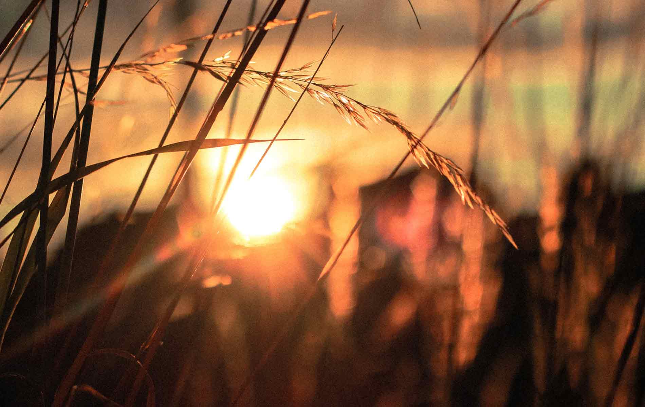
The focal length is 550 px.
depth of the tall grass blade at (296, 103) Answer: ~11.1 inches.
